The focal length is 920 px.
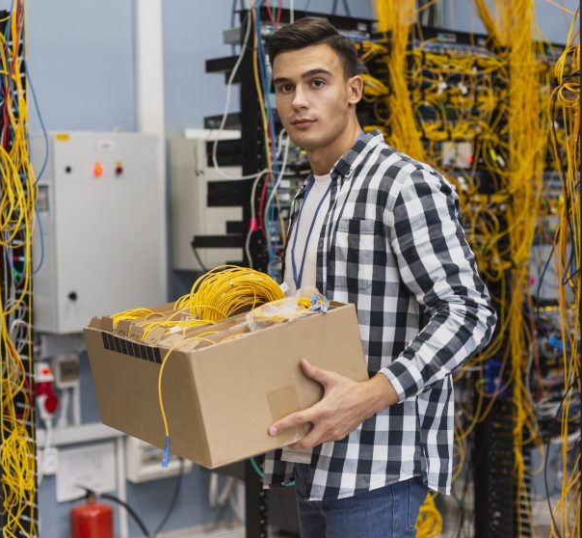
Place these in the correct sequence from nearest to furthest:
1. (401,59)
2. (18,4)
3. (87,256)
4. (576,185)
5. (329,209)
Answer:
1. (329,209)
2. (576,185)
3. (18,4)
4. (401,59)
5. (87,256)

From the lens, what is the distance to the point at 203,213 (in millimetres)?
4085

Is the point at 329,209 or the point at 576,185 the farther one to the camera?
the point at 576,185

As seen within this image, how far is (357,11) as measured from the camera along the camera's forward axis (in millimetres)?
4888

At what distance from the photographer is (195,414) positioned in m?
1.48

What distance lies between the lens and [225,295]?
5.79 ft

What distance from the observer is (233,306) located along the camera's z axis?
178 centimetres

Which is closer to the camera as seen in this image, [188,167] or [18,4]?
[18,4]

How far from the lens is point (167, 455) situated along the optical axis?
5.05ft

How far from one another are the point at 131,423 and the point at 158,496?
2.71 m

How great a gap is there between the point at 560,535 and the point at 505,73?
1909 millimetres

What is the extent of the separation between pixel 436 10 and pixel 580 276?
3348 millimetres

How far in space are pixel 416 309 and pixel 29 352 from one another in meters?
1.50

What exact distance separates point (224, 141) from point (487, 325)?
1.90 meters

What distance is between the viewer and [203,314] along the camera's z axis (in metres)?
1.78

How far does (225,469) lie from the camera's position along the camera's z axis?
128 inches

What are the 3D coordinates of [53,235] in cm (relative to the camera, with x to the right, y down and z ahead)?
(-96, -13, 372)

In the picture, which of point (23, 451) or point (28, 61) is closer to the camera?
point (23, 451)

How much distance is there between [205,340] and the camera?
1510mm

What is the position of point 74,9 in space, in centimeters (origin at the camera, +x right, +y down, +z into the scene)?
(-93, -111, 396)

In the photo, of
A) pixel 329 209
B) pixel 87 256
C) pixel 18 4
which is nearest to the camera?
pixel 329 209

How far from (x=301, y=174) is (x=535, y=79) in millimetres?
1087

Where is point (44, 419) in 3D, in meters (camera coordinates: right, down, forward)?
(-1.04, 0.63, 3.87)
